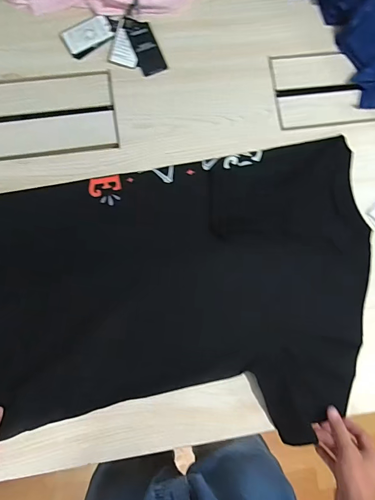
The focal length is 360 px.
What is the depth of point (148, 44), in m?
0.66
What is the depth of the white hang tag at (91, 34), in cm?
65.7
